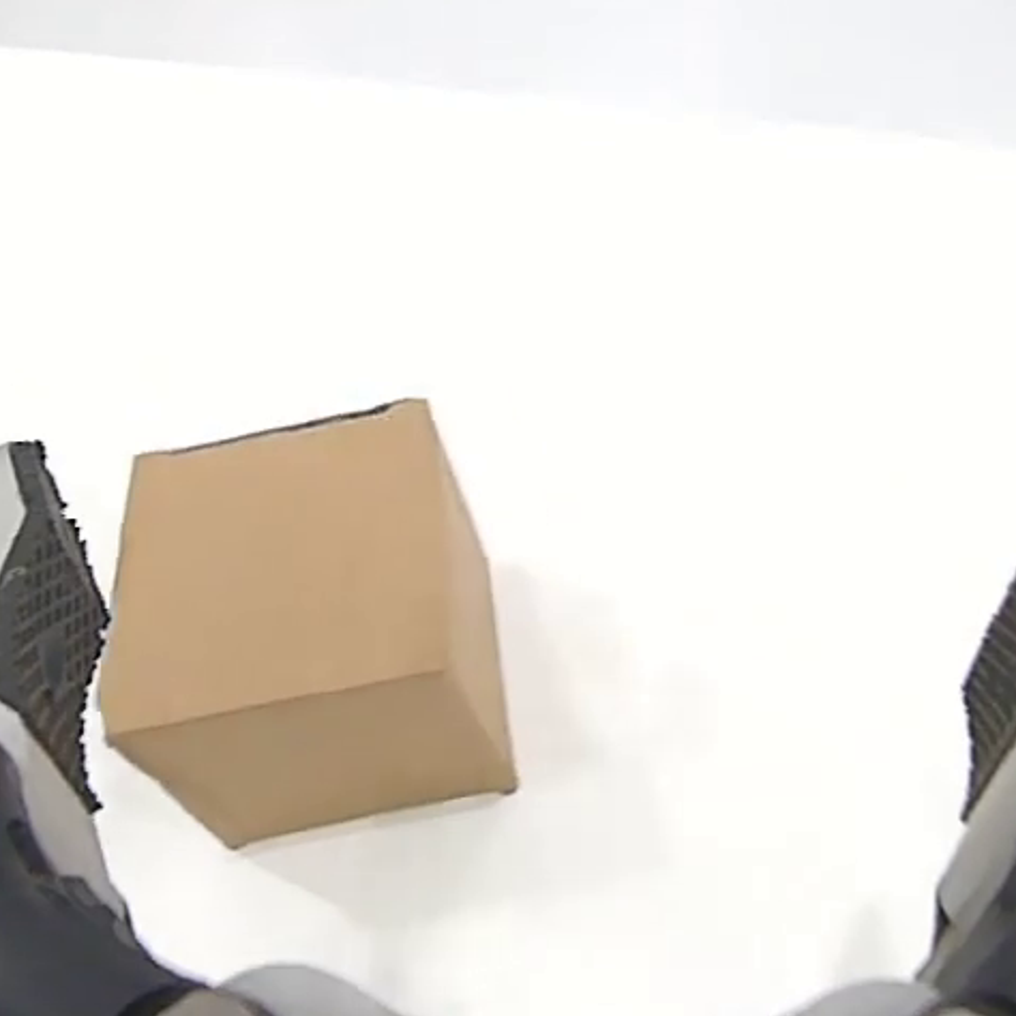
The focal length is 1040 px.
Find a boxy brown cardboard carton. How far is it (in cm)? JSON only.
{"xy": [301, 652], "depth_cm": 24.1}
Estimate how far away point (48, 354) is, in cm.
44.9
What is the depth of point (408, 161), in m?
0.51
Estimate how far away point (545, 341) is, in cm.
41.4
